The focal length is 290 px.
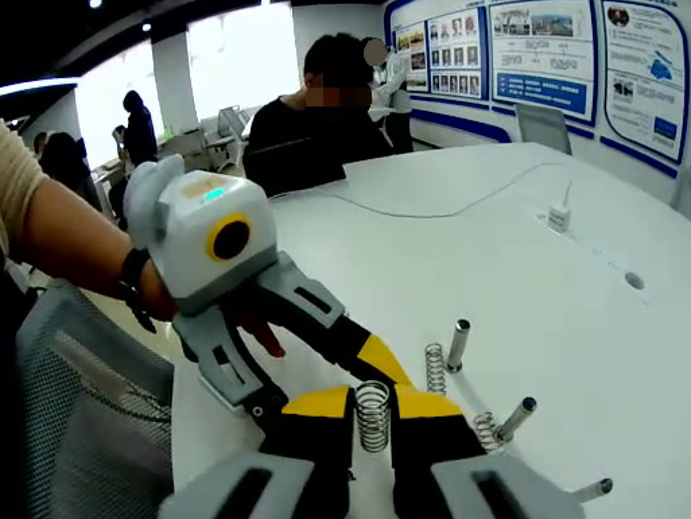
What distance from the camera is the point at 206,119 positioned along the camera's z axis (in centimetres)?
370.2

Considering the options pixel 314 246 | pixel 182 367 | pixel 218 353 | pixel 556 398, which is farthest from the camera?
pixel 314 246

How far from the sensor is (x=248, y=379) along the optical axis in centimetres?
13.4

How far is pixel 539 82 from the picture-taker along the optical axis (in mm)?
1615

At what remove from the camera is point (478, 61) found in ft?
7.144

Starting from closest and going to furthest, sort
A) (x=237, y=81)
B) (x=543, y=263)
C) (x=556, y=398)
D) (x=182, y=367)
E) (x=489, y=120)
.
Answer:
(x=556, y=398) → (x=182, y=367) → (x=543, y=263) → (x=489, y=120) → (x=237, y=81)

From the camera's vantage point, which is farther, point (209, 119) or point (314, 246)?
point (209, 119)

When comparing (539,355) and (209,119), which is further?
(209,119)

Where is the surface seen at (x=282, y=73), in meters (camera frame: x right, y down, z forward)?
(-1.060, -2.876, 3.674)

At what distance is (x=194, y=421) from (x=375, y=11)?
5480 mm

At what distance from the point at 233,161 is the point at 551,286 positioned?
14.677 feet

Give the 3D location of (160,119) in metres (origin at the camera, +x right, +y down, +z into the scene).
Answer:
(-3.004, -2.171, 3.414)

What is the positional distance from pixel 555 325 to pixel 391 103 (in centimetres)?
247.4

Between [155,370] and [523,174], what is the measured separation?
31.94 inches

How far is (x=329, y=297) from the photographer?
0.596ft

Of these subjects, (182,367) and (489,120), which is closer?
(182,367)

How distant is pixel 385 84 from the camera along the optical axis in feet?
6.968

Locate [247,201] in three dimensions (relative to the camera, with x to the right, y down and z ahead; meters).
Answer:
(-0.050, -0.029, 0.136)

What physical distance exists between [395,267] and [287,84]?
451.5 cm

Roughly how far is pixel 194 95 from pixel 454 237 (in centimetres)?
469.0

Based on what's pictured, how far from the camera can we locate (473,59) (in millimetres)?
2241

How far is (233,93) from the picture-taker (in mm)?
3624

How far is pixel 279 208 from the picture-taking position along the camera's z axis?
0.562 m
